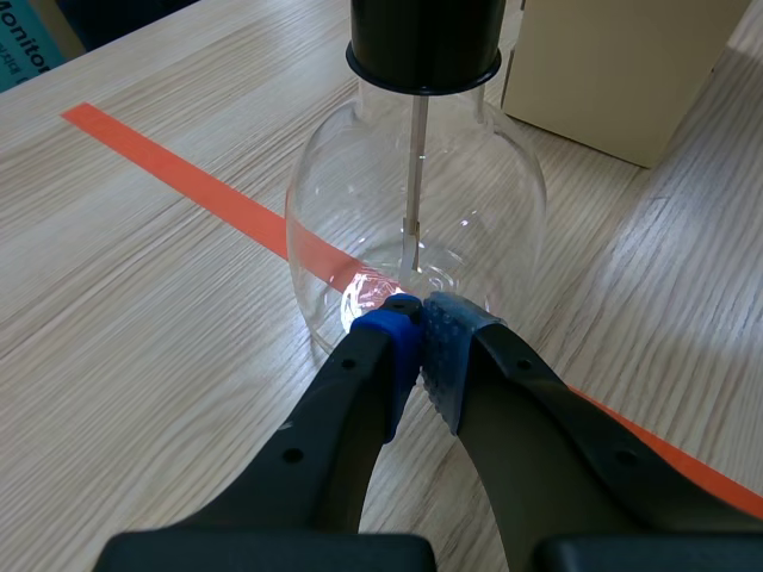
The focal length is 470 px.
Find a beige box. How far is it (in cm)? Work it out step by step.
Location: (614, 66)
Endpoints: (518, 41), (703, 85)
Size in the image = √((703 − 518)² + (85 − 41)²) = 190 px
Physical size ≈ 9.5 cm
Distance = focal length × physical size / size in the image = 470 × 9.5 / 190 = 23.5 cm
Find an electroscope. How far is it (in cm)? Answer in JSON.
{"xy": [420, 203], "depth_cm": 13.2}
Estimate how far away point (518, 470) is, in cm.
9.6
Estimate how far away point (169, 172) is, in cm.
27.1
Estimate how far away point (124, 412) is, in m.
0.186
